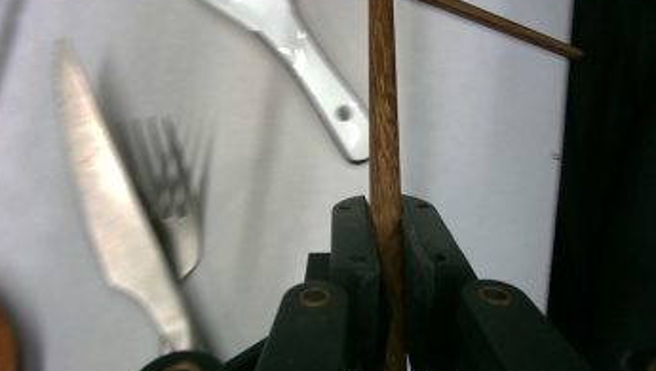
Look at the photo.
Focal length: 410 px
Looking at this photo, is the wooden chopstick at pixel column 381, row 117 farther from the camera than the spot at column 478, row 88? no
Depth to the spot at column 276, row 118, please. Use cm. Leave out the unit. 17.7
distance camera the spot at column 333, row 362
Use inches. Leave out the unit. 2.1
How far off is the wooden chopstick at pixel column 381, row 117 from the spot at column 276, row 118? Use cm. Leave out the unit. 7.9
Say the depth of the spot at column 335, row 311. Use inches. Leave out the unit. 2.6
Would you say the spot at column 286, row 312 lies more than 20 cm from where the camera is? no
